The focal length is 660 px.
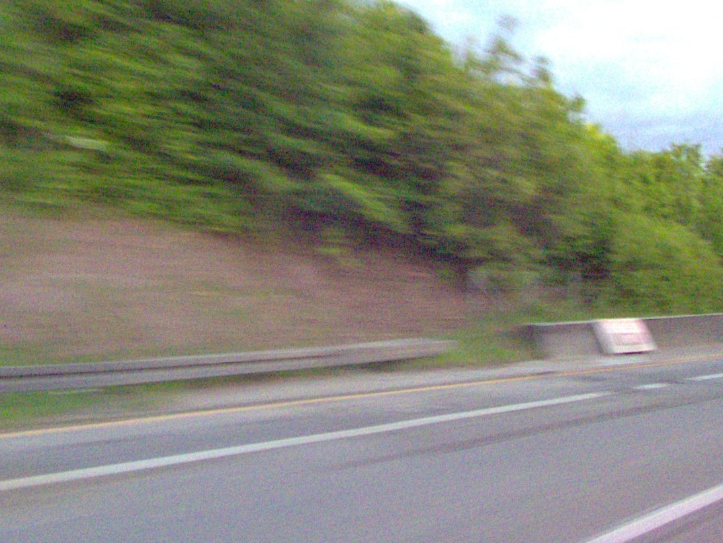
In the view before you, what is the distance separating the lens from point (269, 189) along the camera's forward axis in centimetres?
1830

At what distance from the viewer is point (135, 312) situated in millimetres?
13737

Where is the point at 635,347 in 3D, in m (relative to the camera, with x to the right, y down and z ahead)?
(7.78, 2.07, 18.61)

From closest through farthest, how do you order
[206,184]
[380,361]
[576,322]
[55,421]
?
[55,421]
[380,361]
[576,322]
[206,184]

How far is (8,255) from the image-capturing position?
13879mm

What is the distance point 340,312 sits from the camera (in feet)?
57.2

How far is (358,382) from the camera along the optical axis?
11.5 m

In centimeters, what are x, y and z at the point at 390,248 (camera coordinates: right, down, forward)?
(99, -73, 2233)

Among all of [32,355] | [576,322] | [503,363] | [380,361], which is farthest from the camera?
[576,322]

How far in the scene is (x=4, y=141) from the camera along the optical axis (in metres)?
16.5

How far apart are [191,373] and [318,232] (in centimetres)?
1195

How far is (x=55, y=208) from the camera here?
53.4 ft

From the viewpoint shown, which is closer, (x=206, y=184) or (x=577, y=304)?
(x=206, y=184)

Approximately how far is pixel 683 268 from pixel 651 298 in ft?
6.26

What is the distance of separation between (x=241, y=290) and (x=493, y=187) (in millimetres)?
10706

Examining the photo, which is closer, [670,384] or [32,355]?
[32,355]

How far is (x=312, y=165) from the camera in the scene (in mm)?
20823

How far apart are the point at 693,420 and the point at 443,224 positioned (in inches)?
513

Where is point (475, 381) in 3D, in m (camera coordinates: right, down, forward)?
(2.18, 2.03, 12.45)

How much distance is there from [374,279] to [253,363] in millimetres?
9691

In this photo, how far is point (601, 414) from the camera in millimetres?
8997

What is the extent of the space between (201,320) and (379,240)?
916cm

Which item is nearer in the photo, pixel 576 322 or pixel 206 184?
pixel 576 322
